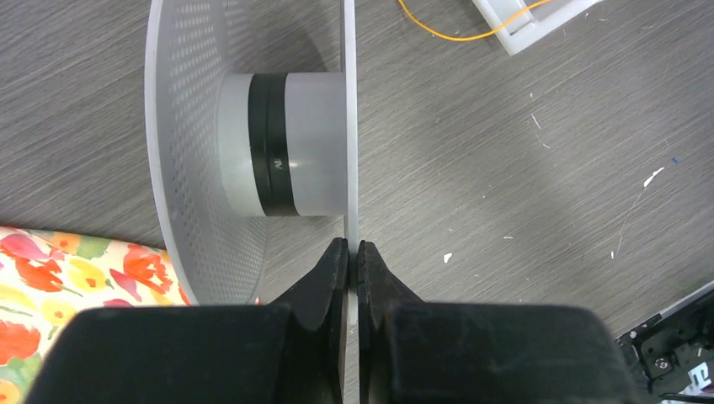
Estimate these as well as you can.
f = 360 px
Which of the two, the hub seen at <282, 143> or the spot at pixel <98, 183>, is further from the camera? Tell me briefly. The spot at pixel <98, 183> is further.
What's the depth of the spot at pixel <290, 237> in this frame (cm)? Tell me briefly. Approximately 32.5cm.
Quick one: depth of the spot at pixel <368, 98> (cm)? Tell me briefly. Approximately 31.5cm.
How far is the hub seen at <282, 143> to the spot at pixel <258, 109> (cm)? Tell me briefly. Best guess: 2.0cm.
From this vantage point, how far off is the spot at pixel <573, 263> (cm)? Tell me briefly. I'd say 37.7cm.
